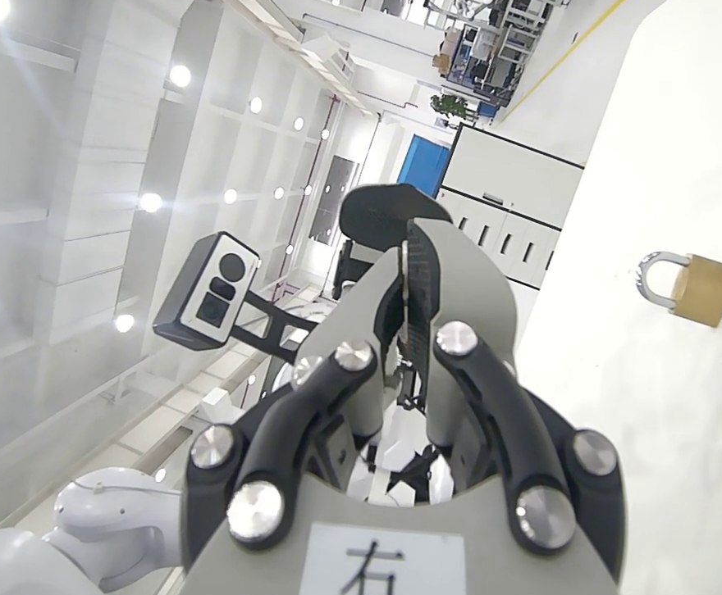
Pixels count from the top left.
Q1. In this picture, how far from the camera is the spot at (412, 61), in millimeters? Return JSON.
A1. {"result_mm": 4695}

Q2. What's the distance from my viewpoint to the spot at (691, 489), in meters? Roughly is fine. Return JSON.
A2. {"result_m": 0.24}

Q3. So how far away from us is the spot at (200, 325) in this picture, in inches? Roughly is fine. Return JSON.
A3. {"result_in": 9}

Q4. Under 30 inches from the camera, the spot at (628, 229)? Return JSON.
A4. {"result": true}

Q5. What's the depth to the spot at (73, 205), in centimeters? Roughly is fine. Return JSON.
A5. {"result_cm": 314}

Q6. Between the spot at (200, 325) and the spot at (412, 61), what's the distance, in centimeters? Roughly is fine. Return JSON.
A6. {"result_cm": 547}

